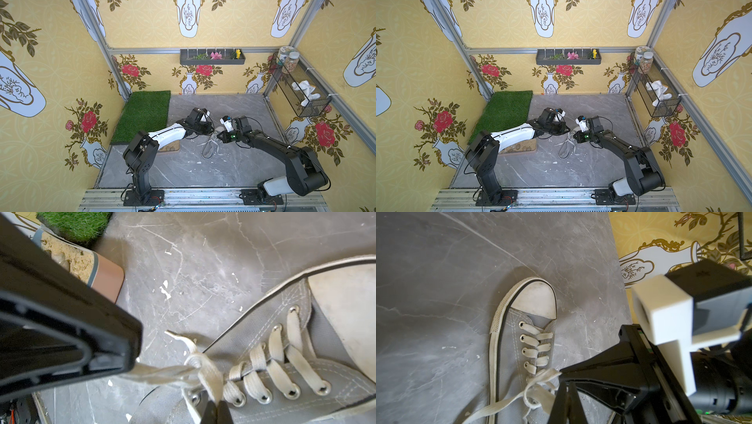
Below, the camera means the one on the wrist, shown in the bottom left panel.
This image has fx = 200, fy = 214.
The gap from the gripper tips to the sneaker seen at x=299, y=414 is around 0.058 m.
